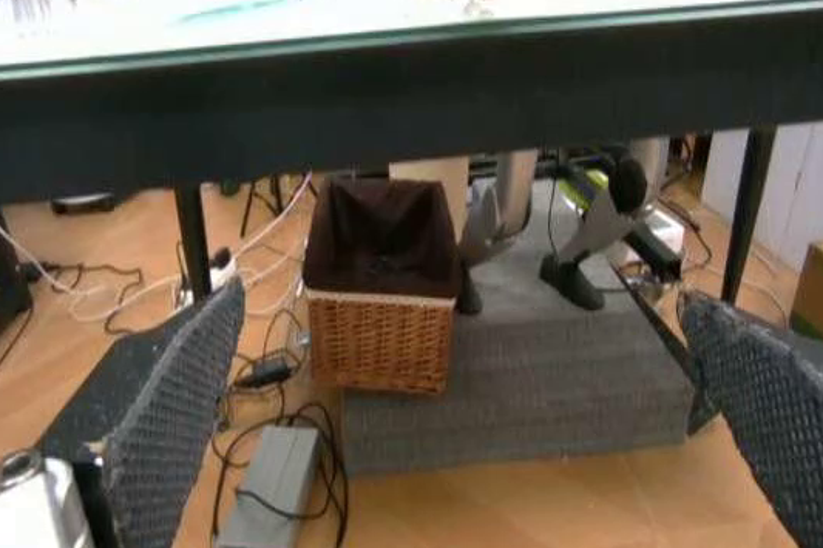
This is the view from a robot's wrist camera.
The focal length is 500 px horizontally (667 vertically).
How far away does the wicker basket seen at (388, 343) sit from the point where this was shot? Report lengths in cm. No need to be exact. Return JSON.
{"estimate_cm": 103}
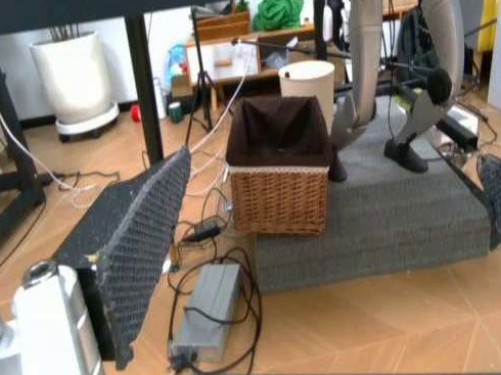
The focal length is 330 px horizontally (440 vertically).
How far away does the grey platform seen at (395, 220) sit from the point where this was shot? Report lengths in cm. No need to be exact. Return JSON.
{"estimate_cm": 108}
